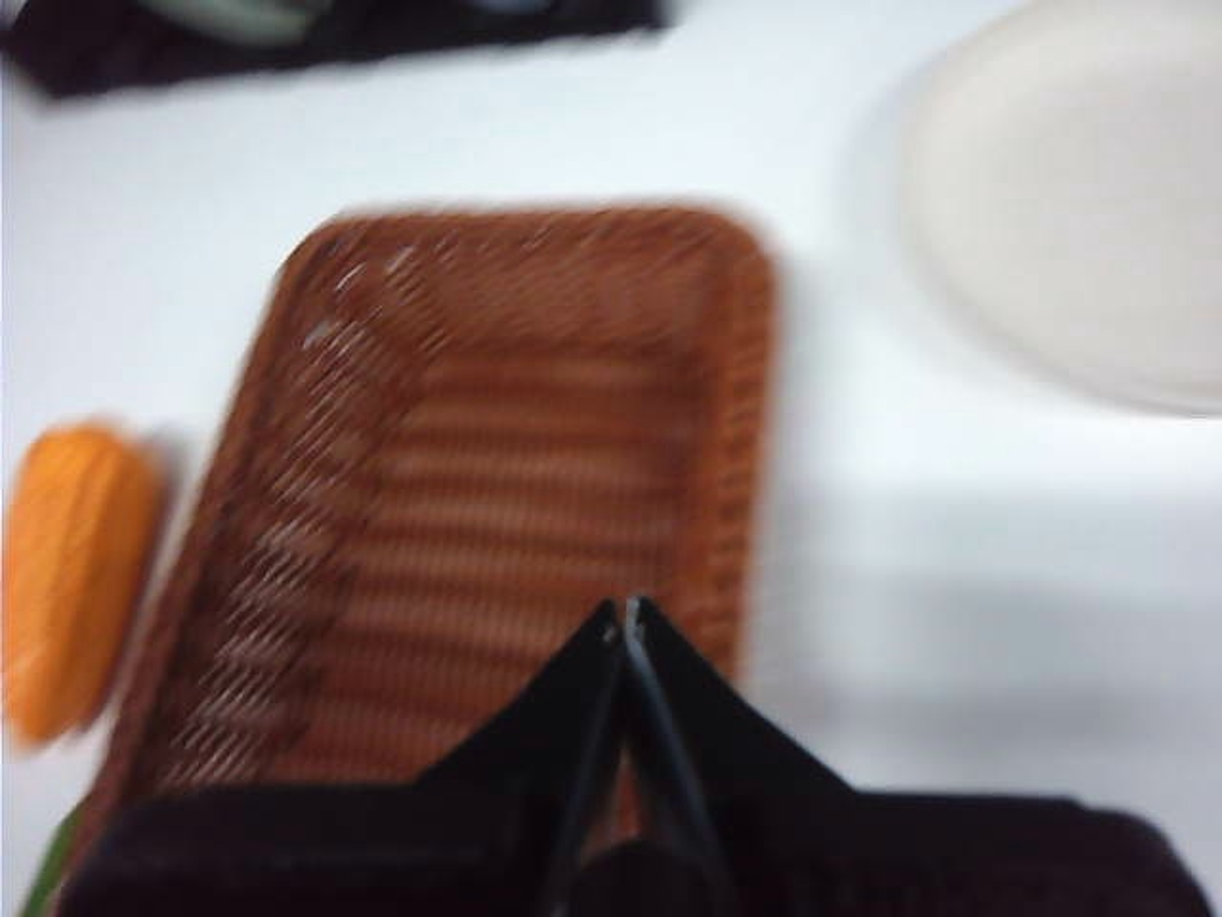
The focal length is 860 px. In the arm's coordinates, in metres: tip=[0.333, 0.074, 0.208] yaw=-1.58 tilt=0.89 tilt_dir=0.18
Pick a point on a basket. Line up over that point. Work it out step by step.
Basket: at (480, 518)
Where the gripper would land: (748, 811)
Offset right in the picture ≈ -0.101 m
Offset up in the picture ≈ 0.112 m
Picture right, in the arm's axes = (cos(yaw), sin(yaw)) = (cos(-1.58), sin(-1.58)) = (-0.009, -1.000)
Picture up, in the arm's axes = (-sin(yaw), cos(yaw)) = (1.000, -0.009)
Move = offset right × picture right + offset up × picture up = -0.101 × (-0.009, -1.000) + 0.112 × (1.000, -0.009) = (0.113, 0.100) m
Target = tip + move = (0.333, 0.074) + (0.113, 0.100) = (0.446, 0.174) m
Distance to move = √(0.113² + 0.100²) = 0.151 m
Lined up before moving (within 0.02 m)? 0.151 ≥ 0.02, so no
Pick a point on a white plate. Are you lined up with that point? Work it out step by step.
White plate: at (1070, 201)
Where the gripper would land: (748, 811)
Offset right in the picture ≈ 0.139 m
Offset up in the picture ≈ 0.215 m
Picture right, in the arm's axes = (cos(yaw), sin(yaw)) = (cos(-1.58), sin(-1.58)) = (-0.009, -1.000)
Picture up, in the arm's axes = (-sin(yaw), cos(yaw)) = (1.000, -0.009)
Move = offset right × picture right + offset up × picture up = 0.139 × (-0.009, -1.000) + 0.215 × (1.000, -0.009) = (0.214, -0.141) m
Target = tip + move = (0.333, 0.074) + (0.214, -0.141) = (0.547, -0.067) m
Distance to move = √(0.214² + (-0.141)²) = 0.256 m
Lined up (within 0.02 m)? 0.256 ≥ 0.02, so no
